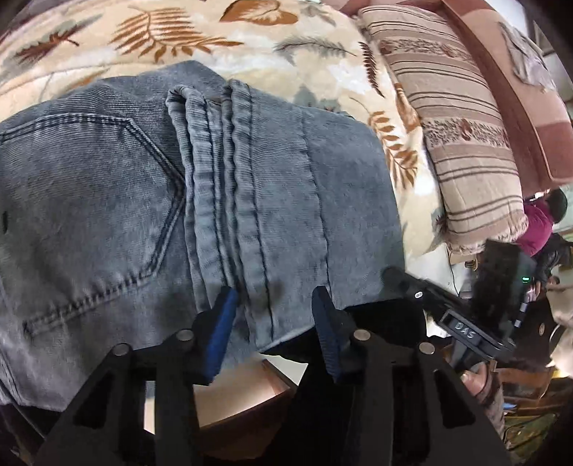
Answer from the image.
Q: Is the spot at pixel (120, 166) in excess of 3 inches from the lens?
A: Yep.
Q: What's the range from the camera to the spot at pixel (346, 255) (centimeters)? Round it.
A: Close to 17 centimeters.
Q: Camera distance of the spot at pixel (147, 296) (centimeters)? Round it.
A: Maybe 11 centimeters.
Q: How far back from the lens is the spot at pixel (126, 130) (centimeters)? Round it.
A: Depth: 10 centimeters.
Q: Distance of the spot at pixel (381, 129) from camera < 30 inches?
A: Yep.
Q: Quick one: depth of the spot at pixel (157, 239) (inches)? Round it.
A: The camera is 4 inches from the spot at pixel (157, 239).
